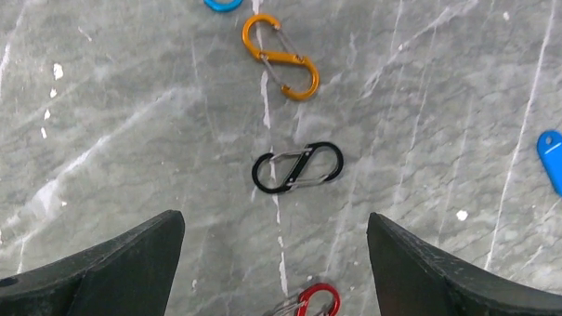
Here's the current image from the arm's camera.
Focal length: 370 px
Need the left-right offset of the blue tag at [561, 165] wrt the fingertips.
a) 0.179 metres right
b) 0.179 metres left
a) 0.179 metres right
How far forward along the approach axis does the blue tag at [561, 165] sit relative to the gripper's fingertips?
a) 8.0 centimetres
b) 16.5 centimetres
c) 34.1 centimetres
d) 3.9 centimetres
a) 8.0 centimetres
